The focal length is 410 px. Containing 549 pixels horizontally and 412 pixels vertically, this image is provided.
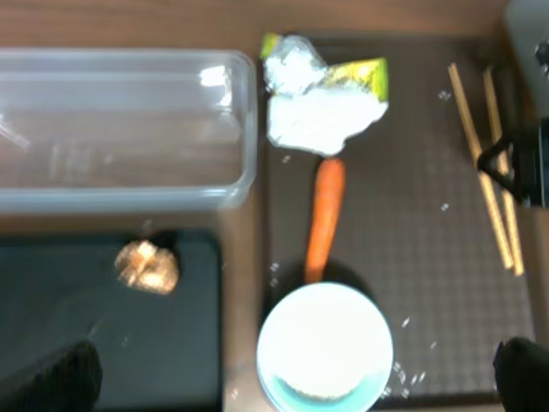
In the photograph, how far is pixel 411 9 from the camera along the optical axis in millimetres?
497

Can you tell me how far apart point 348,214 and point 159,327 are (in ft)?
0.733

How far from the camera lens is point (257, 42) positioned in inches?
19.13

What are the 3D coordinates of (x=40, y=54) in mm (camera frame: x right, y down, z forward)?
(-206, -134, 378)

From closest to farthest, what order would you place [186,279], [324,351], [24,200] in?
[24,200]
[324,351]
[186,279]

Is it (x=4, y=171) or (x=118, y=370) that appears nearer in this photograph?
(x=118, y=370)

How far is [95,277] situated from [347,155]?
0.290m

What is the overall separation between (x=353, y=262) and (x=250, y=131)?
6.81 inches

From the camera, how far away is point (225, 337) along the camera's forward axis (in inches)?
16.11

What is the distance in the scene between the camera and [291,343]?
0.388 m

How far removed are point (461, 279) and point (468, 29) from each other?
0.303 meters

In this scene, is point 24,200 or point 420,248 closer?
point 24,200

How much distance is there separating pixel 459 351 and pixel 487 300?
0.061 metres

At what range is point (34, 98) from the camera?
44.0 cm

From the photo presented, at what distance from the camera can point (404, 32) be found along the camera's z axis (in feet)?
1.597

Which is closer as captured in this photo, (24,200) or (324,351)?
(24,200)

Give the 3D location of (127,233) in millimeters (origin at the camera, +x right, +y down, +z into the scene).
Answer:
(-149, 28, 431)

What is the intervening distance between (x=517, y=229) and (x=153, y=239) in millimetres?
388

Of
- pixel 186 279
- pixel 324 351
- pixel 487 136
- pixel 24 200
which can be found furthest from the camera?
pixel 487 136

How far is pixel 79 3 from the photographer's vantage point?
49.8cm

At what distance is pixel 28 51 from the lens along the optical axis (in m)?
0.378

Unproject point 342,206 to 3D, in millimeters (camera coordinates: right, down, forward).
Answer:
(73, 1, 439)

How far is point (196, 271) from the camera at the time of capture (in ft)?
1.391
